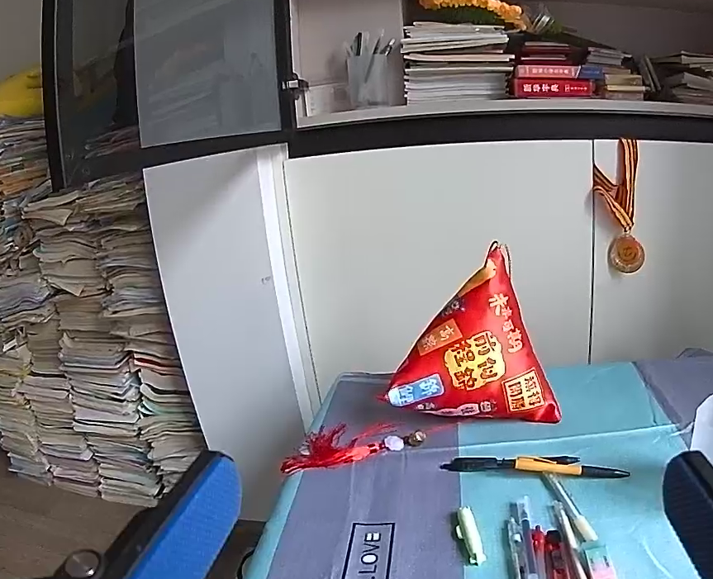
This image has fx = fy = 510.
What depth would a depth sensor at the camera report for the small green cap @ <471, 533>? about 39.4 cm
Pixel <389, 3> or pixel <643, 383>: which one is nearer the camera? pixel <643, 383>
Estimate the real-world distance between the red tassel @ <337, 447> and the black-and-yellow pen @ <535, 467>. about 22.0 cm
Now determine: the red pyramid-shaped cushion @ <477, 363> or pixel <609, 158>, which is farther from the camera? pixel <609, 158>
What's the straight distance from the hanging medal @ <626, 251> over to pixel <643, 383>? about 28.3 cm
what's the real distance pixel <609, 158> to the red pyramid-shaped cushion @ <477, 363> about 46.9 cm
